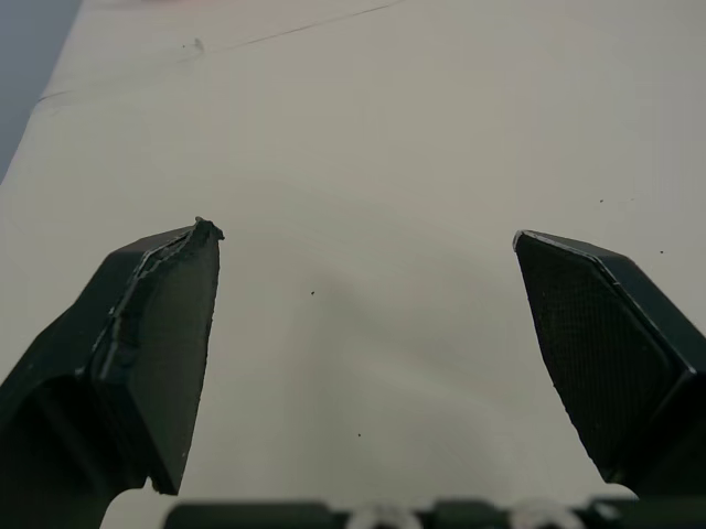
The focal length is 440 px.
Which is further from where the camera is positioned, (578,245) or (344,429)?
(344,429)

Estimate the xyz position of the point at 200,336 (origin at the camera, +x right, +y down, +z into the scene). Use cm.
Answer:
(-2.9, 1.4, 8.3)

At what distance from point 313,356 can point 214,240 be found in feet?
0.191

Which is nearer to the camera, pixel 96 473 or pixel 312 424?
pixel 96 473

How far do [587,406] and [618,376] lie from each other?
10mm

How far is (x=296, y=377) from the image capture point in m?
0.132

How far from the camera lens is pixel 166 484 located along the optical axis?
0.219ft

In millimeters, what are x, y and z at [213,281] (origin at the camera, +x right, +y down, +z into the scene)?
(-30, 4, 94)

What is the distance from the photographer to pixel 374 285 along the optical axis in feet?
0.504

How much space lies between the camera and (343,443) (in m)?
0.115

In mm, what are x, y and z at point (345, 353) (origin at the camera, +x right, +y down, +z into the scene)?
(-2, 29, 138)

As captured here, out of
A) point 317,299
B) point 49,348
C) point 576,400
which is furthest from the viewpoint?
point 317,299

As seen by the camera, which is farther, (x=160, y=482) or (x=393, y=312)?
(x=393, y=312)

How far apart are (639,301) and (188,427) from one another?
0.075 metres

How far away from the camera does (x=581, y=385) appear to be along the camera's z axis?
0.074 metres

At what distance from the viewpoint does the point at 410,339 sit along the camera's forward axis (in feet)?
0.440

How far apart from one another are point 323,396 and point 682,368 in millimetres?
92

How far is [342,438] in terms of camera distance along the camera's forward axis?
0.117 metres

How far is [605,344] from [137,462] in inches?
2.88

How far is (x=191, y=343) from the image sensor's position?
0.078 meters

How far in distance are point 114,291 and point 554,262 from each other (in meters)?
0.076

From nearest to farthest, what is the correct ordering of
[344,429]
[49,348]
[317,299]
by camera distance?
[49,348]
[344,429]
[317,299]

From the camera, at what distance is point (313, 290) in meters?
0.156
